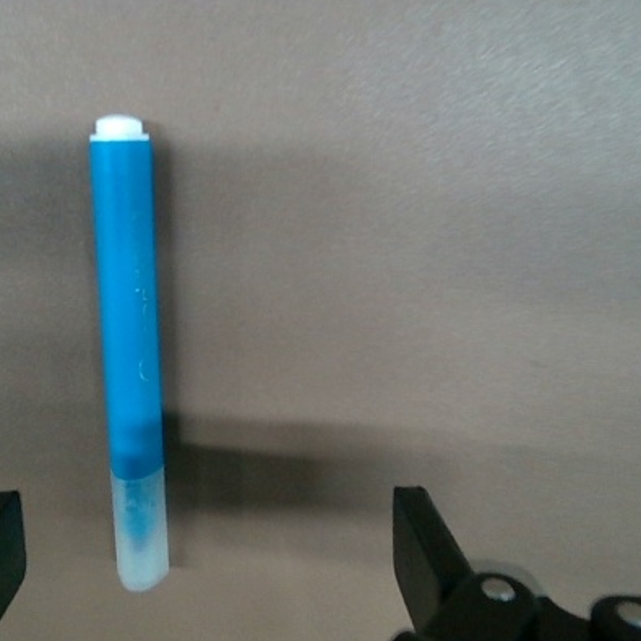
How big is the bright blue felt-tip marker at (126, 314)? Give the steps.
Actual size ≈ 13.3 cm
Edges: (119, 115), (138, 590)
Size in the image = √((138 - 119)² + (590 - 115)²) = 475 px
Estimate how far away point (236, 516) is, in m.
0.188
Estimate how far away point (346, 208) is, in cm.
16.7
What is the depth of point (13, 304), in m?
0.180
